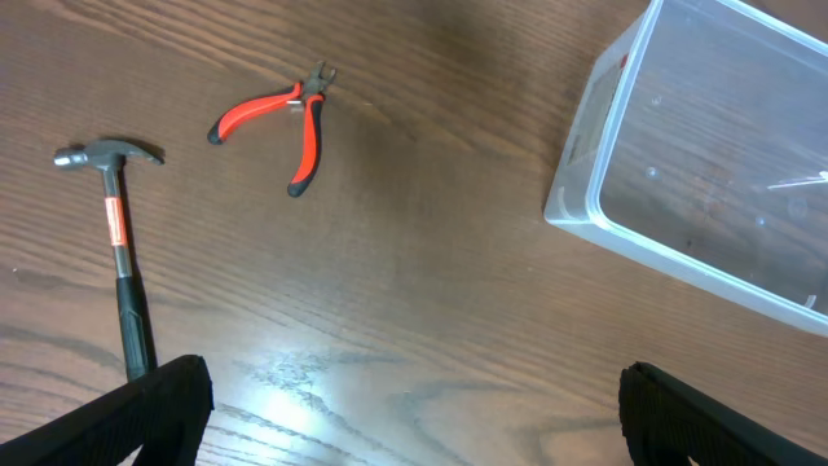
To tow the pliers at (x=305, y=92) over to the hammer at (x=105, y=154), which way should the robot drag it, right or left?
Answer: left
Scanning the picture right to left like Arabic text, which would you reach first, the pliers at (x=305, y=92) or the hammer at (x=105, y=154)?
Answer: the pliers
